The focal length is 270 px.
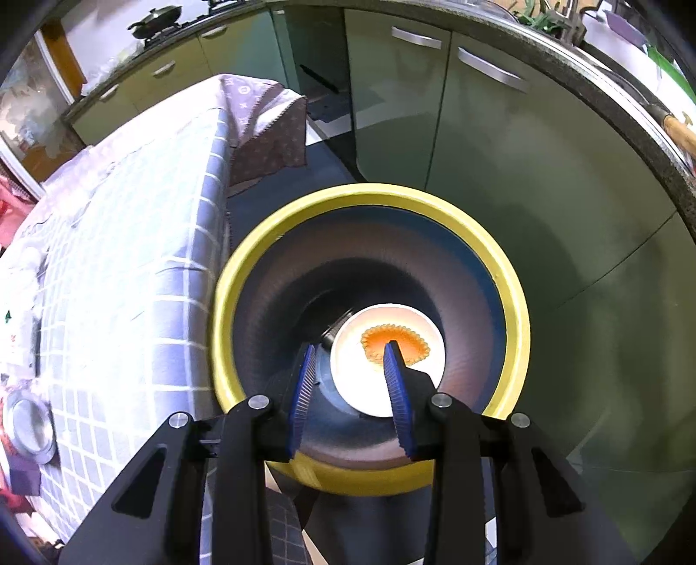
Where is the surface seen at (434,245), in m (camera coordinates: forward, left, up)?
(0.232, -0.080, 0.038)

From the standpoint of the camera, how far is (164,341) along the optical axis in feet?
0.42

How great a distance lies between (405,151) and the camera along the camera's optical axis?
618mm

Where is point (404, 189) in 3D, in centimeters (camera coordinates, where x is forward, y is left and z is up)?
(21.6, -5.0, 8.4)

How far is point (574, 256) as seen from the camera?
0.28 meters

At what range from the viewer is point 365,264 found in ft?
0.90

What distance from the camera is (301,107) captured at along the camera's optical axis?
13.23 inches

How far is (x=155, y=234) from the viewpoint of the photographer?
159 millimetres

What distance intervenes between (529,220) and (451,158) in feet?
0.69

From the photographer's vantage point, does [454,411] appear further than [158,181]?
No

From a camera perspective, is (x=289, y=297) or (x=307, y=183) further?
(x=307, y=183)

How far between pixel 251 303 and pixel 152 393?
0.11 m

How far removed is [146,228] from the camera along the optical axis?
0.16m

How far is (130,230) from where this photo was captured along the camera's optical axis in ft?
0.54

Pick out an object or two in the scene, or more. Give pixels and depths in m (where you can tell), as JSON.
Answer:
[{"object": "yellow-rimmed bin", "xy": [467, 304], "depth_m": 0.230}, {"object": "orange stain", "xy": [401, 336]}]

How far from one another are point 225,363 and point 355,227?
15.9cm

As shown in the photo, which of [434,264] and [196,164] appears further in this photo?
[434,264]

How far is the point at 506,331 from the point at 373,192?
155 millimetres
